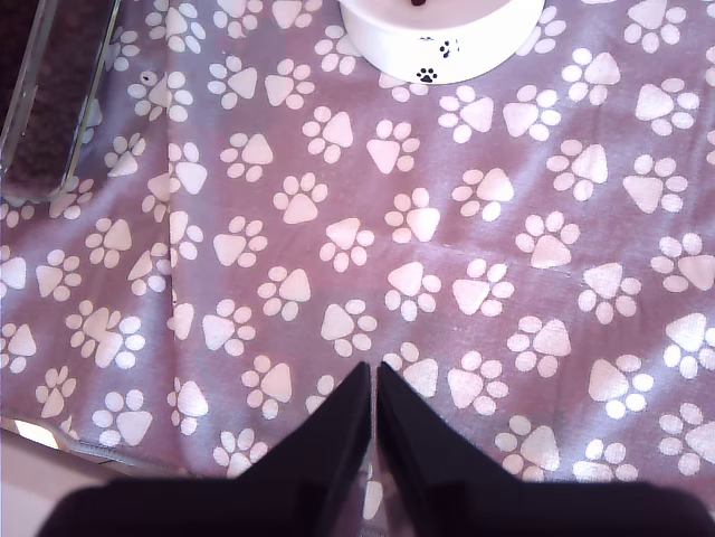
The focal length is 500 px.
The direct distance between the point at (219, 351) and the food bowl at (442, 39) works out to 20.7 cm.
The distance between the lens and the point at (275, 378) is 29.1 cm.
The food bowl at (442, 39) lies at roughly 24.8 cm from the camera.
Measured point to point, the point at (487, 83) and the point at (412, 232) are 9.6 cm apart.
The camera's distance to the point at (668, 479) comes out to 25.2 cm.
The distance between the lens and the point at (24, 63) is 26.3 cm.
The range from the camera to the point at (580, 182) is 27.7 cm.
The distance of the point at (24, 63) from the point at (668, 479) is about 39.1 cm.
